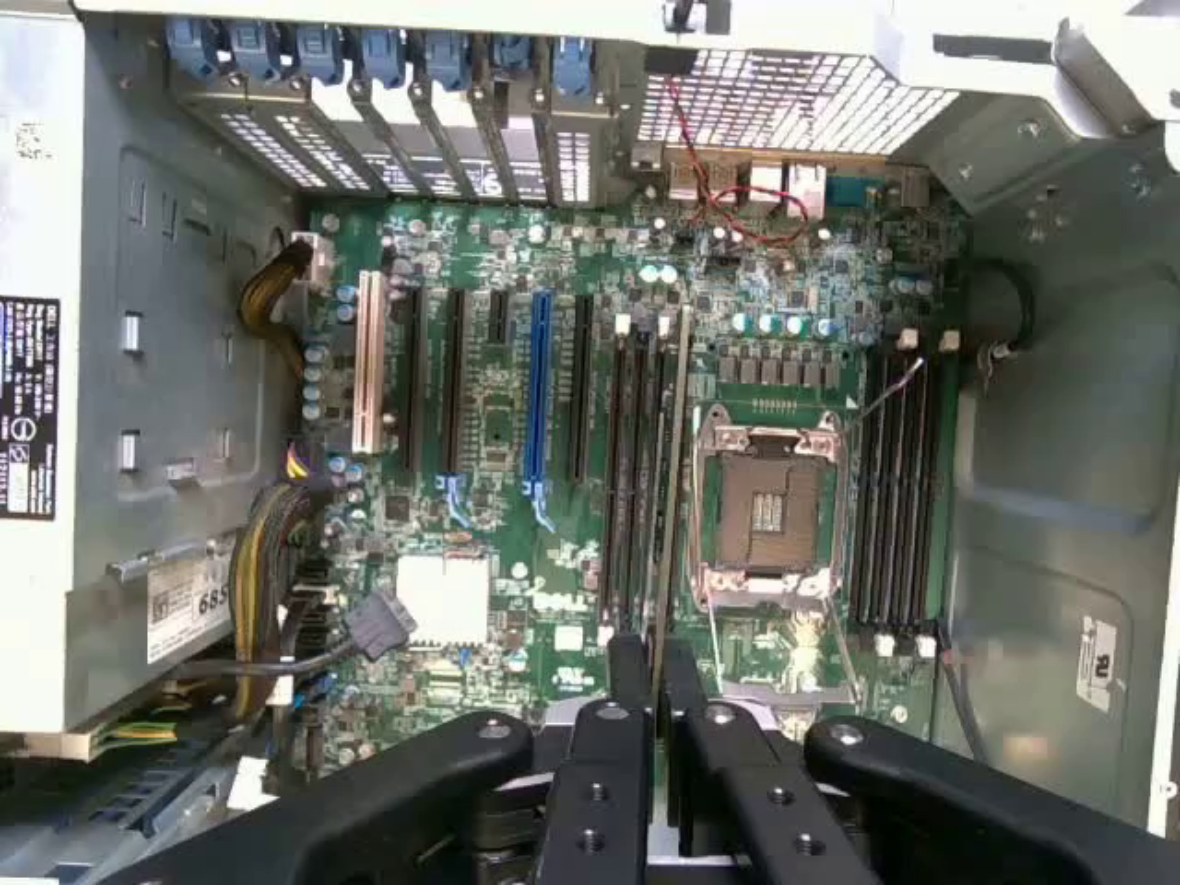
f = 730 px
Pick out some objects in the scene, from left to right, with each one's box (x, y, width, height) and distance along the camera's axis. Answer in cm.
black yellow cable bundle: [230, 483, 91, 236], 27.7 cm
black yellow cable bundle: [238, 240, 75, 138], 28.3 cm
green motherboard: [299, 181, 665, 586], 35.6 cm
black cable connector: [343, 592, 74, 70], 28.8 cm

